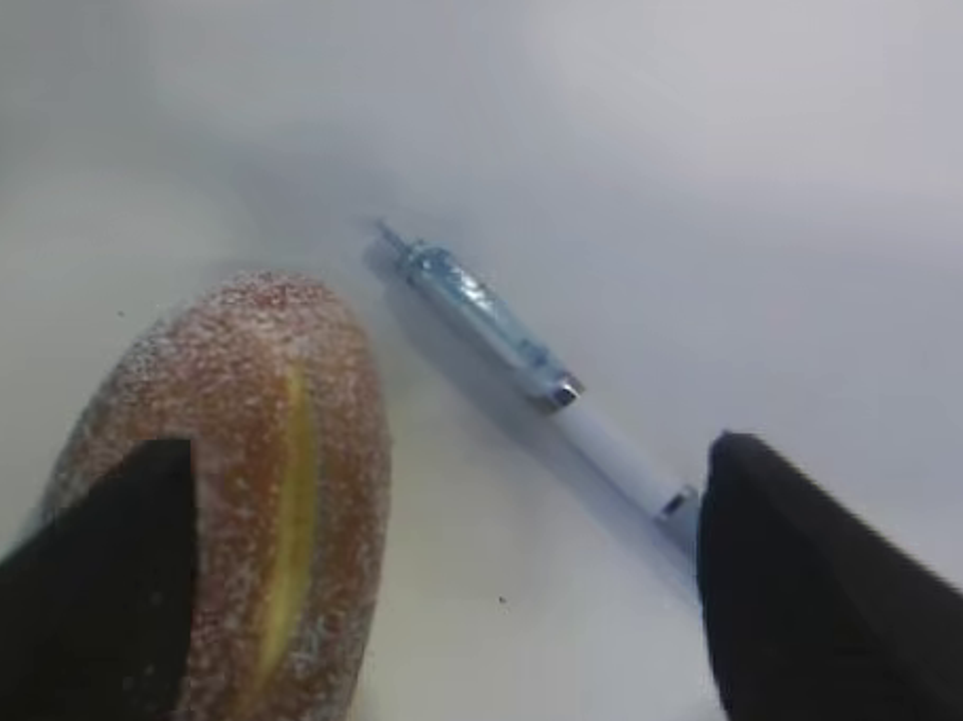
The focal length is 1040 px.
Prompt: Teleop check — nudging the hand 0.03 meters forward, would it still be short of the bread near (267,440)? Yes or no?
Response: Yes

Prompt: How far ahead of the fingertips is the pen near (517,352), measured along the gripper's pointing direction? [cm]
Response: The pen near (517,352) is 11.2 centimeters ahead.

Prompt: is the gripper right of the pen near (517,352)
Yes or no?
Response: No

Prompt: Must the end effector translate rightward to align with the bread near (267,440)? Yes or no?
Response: No

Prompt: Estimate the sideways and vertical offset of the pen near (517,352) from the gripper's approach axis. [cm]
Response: In the gripper's own frame, pointing the fingers straight at the pen near (517,352) calls for a shift of 1.7 centimeters right and 3.8 centimeters down.

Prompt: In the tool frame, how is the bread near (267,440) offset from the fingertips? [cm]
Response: Go 3.0 centimeters left, 2.4 centimeters down and 5.3 centimeters forward.

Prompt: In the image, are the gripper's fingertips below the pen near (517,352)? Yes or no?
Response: Yes.

